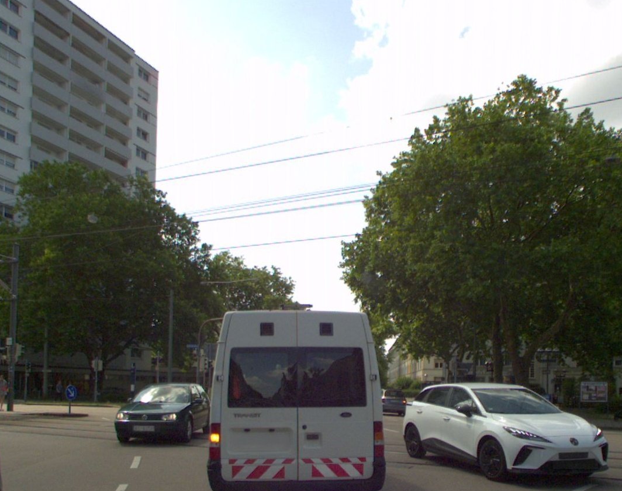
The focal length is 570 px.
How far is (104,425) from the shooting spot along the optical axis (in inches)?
723

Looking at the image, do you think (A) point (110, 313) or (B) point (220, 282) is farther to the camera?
(B) point (220, 282)

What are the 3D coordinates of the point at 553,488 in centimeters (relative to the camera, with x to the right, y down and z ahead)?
(348, 338, 754)

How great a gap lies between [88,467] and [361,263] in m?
24.0

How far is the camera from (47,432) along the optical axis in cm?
1558

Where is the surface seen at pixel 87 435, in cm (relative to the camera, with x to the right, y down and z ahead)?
(-599, 497, 1448)

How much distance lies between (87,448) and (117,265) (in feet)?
120

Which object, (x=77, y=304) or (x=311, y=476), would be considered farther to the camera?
(x=77, y=304)

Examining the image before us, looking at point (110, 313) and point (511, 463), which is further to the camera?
point (110, 313)

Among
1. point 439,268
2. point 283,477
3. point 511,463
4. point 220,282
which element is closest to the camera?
point 283,477

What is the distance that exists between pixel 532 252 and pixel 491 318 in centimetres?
1780

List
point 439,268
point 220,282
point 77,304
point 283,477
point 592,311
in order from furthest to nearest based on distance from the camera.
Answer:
point 220,282, point 77,304, point 592,311, point 439,268, point 283,477

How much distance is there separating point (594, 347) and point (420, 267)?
629 inches

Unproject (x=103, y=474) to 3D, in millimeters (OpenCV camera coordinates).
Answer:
(-3385, 3625, 8649)

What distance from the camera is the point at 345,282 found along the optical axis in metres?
34.0

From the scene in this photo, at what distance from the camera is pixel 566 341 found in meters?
42.6

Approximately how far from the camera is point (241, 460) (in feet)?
18.3

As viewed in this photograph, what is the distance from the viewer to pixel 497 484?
7831mm

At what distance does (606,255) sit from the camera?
89.9 feet

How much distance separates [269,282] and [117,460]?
226ft

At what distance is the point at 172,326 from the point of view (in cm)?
4546

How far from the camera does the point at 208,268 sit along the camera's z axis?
53.8 metres

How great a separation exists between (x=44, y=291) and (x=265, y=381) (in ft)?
151
